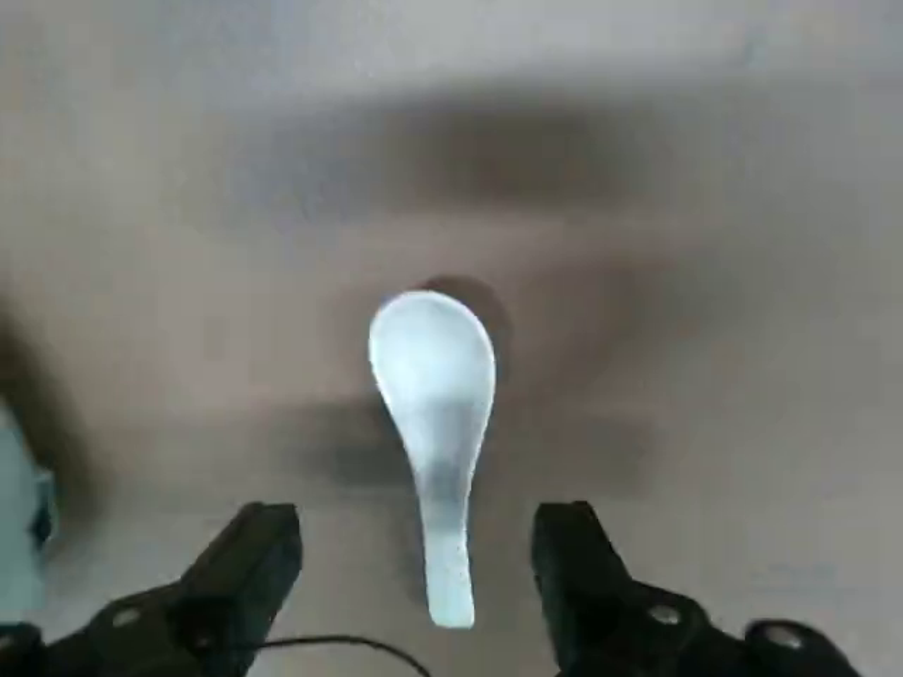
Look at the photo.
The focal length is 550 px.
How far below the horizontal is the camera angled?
approx. 65°

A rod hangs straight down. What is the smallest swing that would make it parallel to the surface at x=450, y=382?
approx. 87°

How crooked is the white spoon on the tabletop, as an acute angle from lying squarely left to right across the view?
approx. 81°

